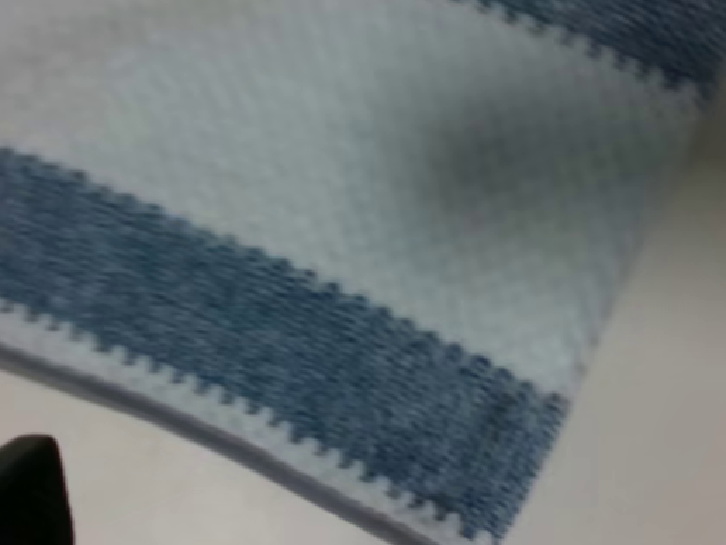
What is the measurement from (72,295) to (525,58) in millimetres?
149

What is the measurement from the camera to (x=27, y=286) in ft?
0.849

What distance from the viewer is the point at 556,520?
0.257m

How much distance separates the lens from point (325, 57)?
0.242 m

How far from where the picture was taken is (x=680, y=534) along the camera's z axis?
254mm

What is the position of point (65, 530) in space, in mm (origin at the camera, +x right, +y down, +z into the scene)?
(-43, 37, 125)

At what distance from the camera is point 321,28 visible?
0.240 metres

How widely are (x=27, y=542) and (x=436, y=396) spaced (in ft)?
0.495

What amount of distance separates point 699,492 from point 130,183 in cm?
19.1

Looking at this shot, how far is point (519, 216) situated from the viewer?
0.247 m

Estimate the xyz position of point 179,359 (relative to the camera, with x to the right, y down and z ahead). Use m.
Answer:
(-0.055, 0.026, 0.256)

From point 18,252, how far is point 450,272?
128mm

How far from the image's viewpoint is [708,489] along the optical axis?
0.828 ft

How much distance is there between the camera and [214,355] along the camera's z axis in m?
0.254

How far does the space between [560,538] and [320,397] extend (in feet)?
0.278

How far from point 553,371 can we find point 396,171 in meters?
0.075

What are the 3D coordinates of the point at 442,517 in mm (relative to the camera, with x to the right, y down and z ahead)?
(23, 71, 248)

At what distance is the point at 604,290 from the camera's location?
0.250 meters
